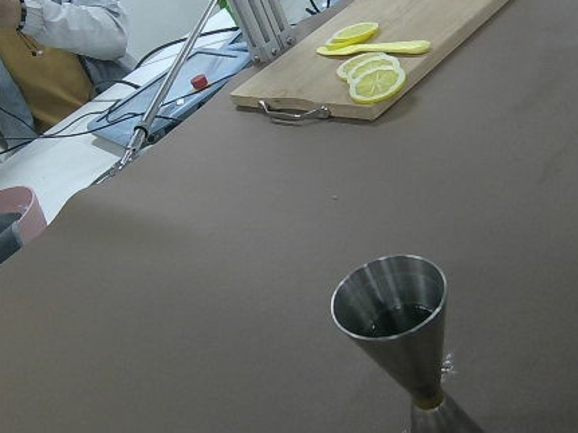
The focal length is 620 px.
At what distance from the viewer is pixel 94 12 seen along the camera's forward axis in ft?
4.679

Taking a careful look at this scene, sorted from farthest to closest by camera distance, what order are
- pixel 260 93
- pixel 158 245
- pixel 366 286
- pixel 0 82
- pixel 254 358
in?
pixel 0 82
pixel 260 93
pixel 158 245
pixel 254 358
pixel 366 286

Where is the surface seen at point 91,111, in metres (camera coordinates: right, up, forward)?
(-0.431, 0.229, 1.359)

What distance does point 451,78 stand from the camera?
63.0 centimetres

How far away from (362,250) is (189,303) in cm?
14.4

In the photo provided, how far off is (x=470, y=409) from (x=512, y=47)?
0.428 m

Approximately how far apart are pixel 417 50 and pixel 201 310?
14.35 inches

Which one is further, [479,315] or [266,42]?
[266,42]

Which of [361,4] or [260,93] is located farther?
[361,4]

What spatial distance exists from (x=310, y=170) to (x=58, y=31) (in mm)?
977

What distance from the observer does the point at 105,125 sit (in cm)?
109.4

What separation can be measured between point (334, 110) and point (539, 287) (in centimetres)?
32.8

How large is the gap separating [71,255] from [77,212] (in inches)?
3.42

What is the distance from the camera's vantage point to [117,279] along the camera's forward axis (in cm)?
56.6

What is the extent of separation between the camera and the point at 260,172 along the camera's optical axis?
0.624 m

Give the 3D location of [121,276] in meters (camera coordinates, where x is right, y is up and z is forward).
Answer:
(-0.153, -0.055, 0.567)

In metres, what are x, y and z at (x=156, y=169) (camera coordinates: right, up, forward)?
(-0.154, 0.055, 0.722)

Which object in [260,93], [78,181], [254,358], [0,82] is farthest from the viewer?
[0,82]

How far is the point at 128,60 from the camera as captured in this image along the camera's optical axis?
1.554 m

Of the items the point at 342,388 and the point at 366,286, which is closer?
the point at 366,286

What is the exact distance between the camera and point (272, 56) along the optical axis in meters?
0.856

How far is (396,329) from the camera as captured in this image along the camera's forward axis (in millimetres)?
268

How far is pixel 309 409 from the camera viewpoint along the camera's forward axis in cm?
36.8
